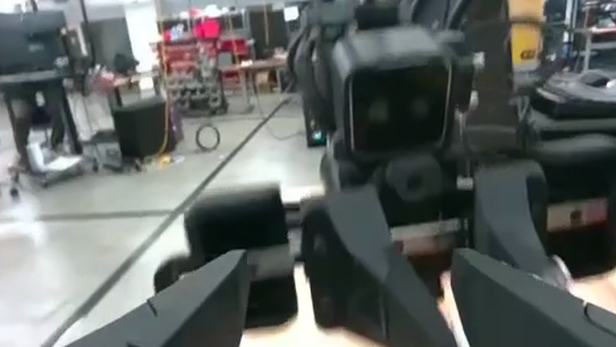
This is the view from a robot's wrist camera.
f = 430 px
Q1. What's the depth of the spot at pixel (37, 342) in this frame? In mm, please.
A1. The spot at pixel (37, 342) is at a depth of 1756 millimeters.

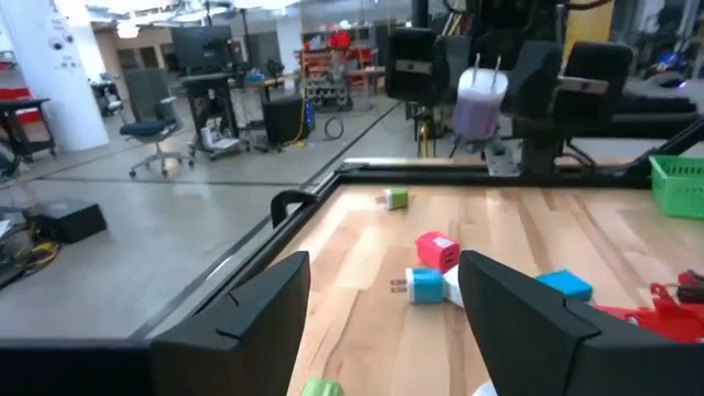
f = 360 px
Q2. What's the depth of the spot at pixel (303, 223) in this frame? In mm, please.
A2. The spot at pixel (303, 223) is at a depth of 553 millimeters.

